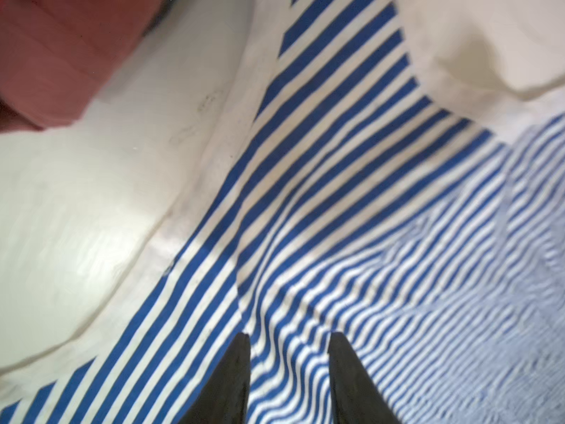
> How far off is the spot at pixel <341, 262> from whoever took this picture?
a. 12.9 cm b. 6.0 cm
a.
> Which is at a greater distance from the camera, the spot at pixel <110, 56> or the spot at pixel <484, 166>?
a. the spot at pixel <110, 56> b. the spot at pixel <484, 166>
b.
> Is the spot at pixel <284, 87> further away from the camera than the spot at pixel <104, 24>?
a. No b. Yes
b.
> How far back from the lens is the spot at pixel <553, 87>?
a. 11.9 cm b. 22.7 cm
a.
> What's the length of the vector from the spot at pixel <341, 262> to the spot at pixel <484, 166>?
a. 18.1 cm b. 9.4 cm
b.
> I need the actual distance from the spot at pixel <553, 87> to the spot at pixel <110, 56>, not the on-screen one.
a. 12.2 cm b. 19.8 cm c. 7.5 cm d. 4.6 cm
b.
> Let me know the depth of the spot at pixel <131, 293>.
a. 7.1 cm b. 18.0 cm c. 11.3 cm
c.
